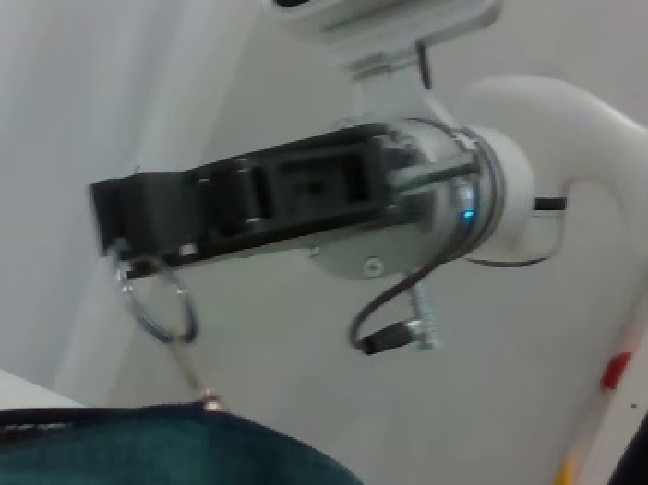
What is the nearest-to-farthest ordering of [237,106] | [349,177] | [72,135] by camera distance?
[349,177]
[72,135]
[237,106]

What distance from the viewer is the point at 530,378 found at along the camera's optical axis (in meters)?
1.693

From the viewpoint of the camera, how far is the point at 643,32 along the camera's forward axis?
1668 millimetres

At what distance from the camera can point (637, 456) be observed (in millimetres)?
1121

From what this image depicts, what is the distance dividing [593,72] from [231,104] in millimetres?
517

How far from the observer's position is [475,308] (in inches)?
66.28

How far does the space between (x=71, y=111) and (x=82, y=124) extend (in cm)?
4.3

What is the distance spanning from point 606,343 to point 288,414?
47.6 cm

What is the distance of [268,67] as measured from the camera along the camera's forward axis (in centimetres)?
165.6

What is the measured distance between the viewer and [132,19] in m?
1.107

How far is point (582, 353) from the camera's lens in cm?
169.7

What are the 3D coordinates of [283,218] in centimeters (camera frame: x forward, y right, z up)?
(39.6, -1.4, 0.8)

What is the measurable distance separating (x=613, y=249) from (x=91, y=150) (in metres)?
0.870

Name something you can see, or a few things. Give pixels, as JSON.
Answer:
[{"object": "ring", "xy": [156, 303]}]

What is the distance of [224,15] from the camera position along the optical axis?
1.462m

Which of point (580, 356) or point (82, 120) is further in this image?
point (580, 356)

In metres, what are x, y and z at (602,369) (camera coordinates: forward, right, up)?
(1.700, 0.407, -0.189)

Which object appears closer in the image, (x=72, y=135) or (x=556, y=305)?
(x=72, y=135)
